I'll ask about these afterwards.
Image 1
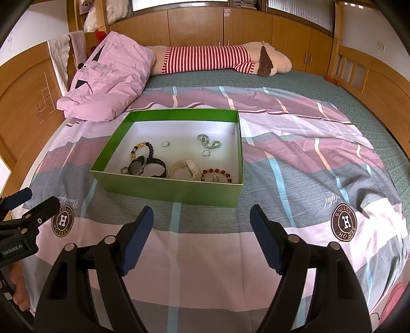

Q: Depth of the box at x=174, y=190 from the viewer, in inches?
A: 9.6 inches
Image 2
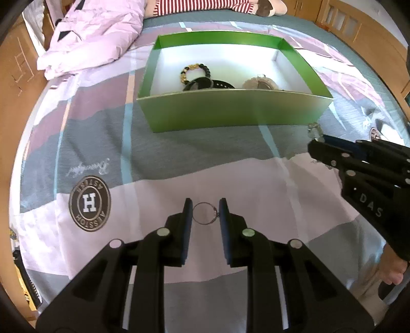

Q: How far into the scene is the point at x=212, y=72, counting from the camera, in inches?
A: 10.8 inches
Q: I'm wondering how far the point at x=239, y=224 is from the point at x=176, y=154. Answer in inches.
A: 5.5 inches
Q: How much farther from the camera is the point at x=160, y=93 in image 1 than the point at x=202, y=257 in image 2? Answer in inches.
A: 17.2 inches
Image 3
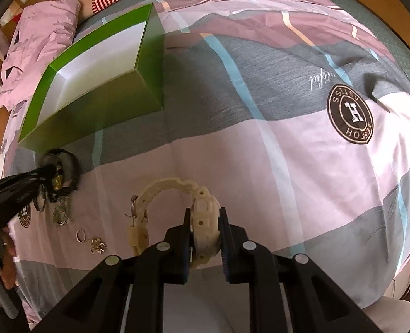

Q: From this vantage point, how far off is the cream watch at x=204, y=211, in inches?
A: 3.8 inches
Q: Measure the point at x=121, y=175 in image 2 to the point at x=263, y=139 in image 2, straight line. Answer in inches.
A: 8.1 inches
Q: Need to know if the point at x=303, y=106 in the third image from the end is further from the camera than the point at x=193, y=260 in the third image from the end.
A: yes
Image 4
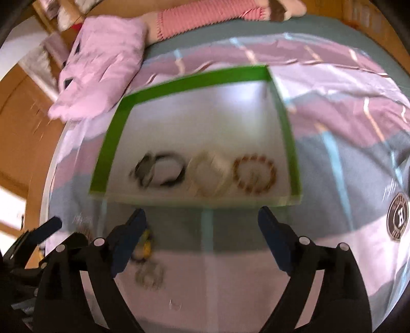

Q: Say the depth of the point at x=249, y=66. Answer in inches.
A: 7.9 inches
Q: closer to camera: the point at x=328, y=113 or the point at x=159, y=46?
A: the point at x=328, y=113
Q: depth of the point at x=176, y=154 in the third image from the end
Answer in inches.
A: 8.1 inches
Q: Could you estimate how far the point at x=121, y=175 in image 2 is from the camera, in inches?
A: 7.6 inches
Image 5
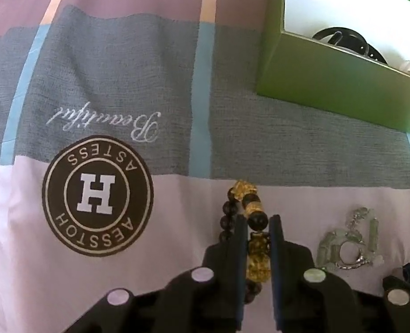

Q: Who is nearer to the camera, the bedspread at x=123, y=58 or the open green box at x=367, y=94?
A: the open green box
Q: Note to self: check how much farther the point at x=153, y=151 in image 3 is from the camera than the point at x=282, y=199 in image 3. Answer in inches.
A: 1.3 inches
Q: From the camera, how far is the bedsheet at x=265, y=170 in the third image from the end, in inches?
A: 6.2 inches
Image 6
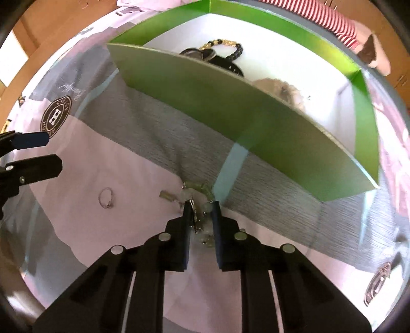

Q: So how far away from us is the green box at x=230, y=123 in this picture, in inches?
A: 4.8 inches
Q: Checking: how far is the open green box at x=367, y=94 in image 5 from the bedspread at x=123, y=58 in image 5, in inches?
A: 7.9 inches
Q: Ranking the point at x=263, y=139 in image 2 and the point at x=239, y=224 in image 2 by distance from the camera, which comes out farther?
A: the point at x=263, y=139 in image 2
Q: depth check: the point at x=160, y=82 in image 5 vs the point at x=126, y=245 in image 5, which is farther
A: the point at x=160, y=82 in image 5
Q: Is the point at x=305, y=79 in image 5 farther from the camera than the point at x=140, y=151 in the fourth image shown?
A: no
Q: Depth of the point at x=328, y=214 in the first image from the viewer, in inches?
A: 8.9 inches
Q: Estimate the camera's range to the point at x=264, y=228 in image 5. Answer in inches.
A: 4.9 inches
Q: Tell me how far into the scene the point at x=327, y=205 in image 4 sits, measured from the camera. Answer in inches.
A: 6.1 inches
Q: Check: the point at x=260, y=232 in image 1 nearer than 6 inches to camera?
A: yes
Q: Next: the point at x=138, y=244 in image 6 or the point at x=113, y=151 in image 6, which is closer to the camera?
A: the point at x=138, y=244 in image 6
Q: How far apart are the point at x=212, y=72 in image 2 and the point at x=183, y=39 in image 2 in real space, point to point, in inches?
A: 3.9 inches
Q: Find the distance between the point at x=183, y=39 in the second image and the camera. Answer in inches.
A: 9.8 inches
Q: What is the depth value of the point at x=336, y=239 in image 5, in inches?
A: 6.9 inches
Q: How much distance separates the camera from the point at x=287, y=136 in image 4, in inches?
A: 6.1 inches
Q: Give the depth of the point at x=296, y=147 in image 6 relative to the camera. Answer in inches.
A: 3.7 inches
